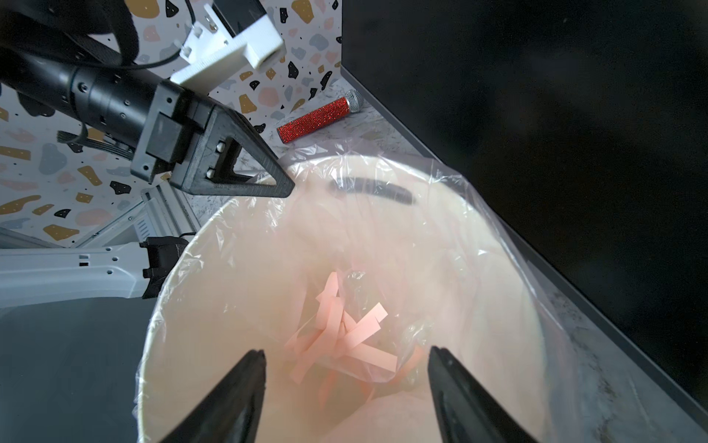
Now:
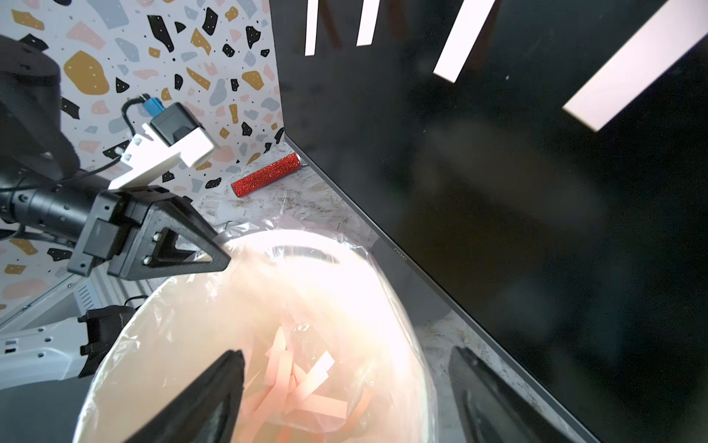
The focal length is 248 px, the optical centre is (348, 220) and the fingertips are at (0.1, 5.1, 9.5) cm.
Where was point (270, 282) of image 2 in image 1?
[328, 222]
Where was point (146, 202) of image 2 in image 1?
[209, 103]
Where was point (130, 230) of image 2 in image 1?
[192, 135]
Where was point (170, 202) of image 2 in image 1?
[231, 111]
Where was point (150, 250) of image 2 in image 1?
[213, 161]
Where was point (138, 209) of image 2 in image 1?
[200, 110]
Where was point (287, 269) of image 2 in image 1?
[352, 206]
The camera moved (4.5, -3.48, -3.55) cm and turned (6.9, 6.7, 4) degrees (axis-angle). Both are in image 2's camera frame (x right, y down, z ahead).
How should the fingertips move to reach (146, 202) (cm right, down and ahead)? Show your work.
Same point in image 1: (209, 103)
Lens distortion: small, but non-square pixels can throw off triangulation
Depth by eye ≈ 20.9 cm
Right of the camera = (x − centre x) × depth / focal length = (146 − 348) × 20.9 / 248 = -17.0 cm
Down from the camera = (y − centre y) × depth / focal length = (202 − 220) × 20.9 / 248 = -1.5 cm
Offset = (right, down, depth) − fingertips = (-17.0, -1.5, 20.9) − (0.1, 5.1, 9.5) = (-17.1, -6.6, 11.4) cm
Would closing now pinch that exact spot? no
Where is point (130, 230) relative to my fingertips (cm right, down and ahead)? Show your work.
Same point in image 1: (192, 135)
Lens distortion: small, but non-square pixels can throw off triangulation
Depth by eye ≈ 20.7 cm
Right of the camera = (x − centre x) × depth / focal length = (130 − 348) × 20.7 / 248 = -18.2 cm
Down from the camera = (y − centre y) × depth / focal length = (230 − 220) × 20.7 / 248 = 0.8 cm
Offset = (right, down, depth) − fingertips = (-18.2, 0.8, 20.7) − (0.1, 5.1, 9.5) = (-18.3, -4.3, 11.2) cm
Would closing now pinch that exact spot? no
